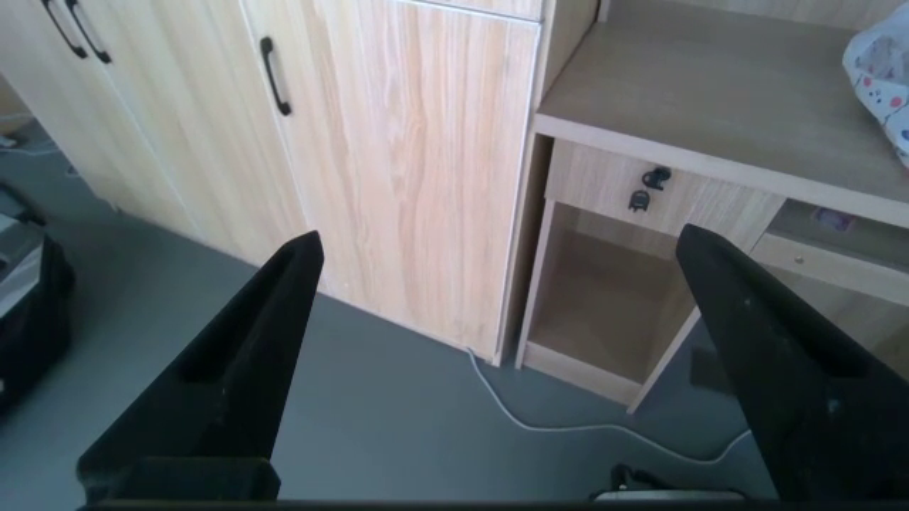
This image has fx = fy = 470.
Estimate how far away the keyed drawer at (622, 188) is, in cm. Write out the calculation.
True span: about 27.2 cm
Opposite edges: (550, 170), (751, 221)
Span in the image = sqrt((751 - 550)^2 + (221 - 170)^2) = 207 px
Distance from the camera = focal length * true span / span in the image = 470 * 27.2 / 207 = 61.8 cm
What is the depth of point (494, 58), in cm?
58.2
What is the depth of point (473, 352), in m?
1.21
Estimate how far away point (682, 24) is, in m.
0.78
